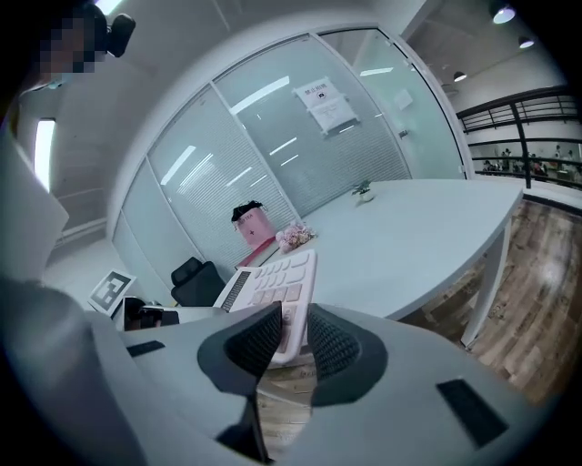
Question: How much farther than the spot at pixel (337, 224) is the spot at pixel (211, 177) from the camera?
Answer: Close to 0.540 m.

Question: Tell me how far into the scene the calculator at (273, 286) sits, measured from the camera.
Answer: About 0.136 m.

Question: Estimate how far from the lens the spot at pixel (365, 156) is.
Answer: Looks like 0.984 m.

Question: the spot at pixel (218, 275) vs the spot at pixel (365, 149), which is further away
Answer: The spot at pixel (218, 275) is further.

